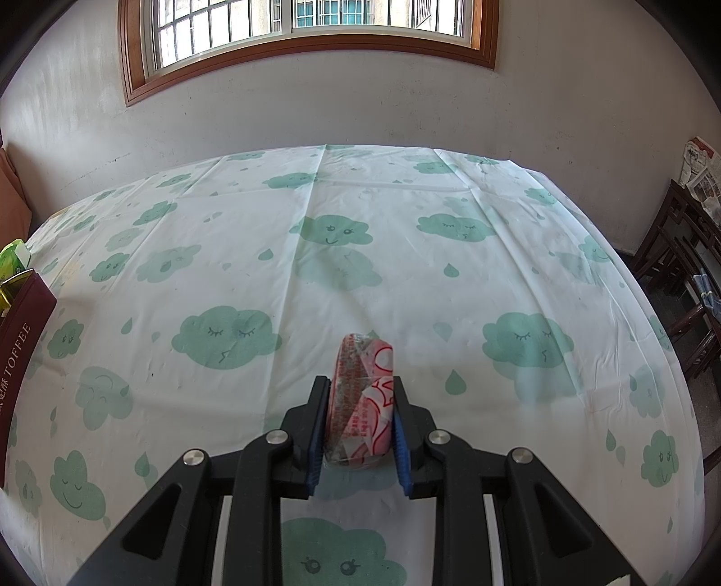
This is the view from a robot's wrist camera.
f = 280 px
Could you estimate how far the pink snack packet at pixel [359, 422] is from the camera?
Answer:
8.9 centimetres
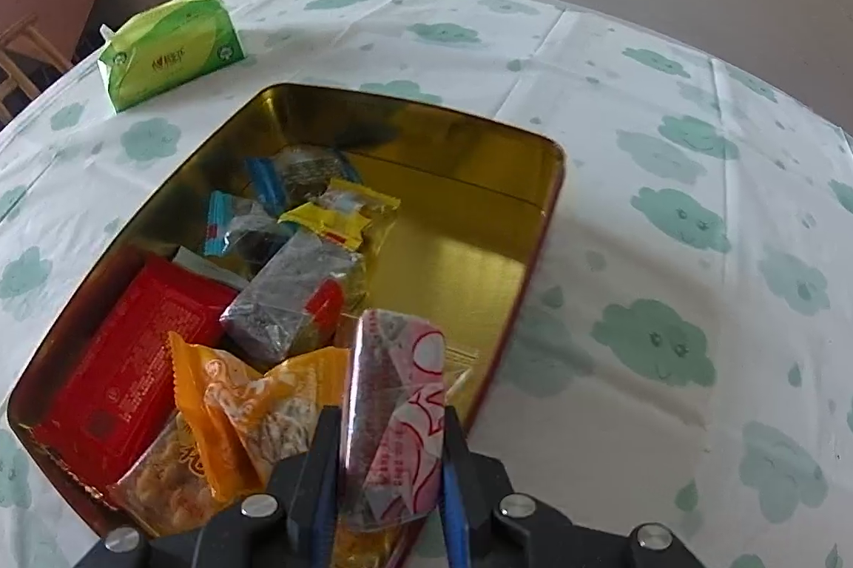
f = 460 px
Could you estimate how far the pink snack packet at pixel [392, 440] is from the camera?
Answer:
9.6 centimetres
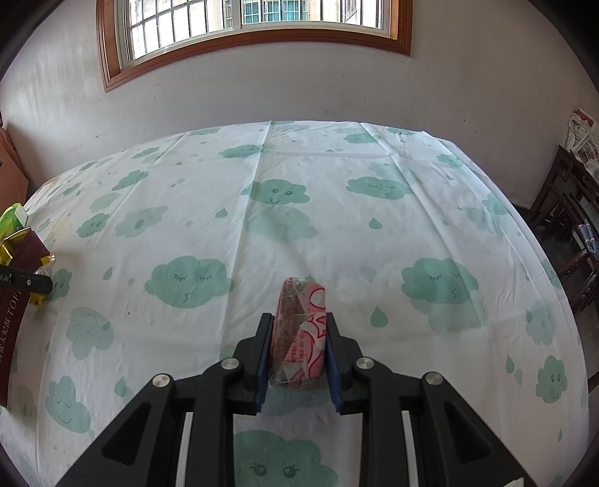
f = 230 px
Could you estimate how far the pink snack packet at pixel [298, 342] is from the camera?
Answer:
9.1 centimetres
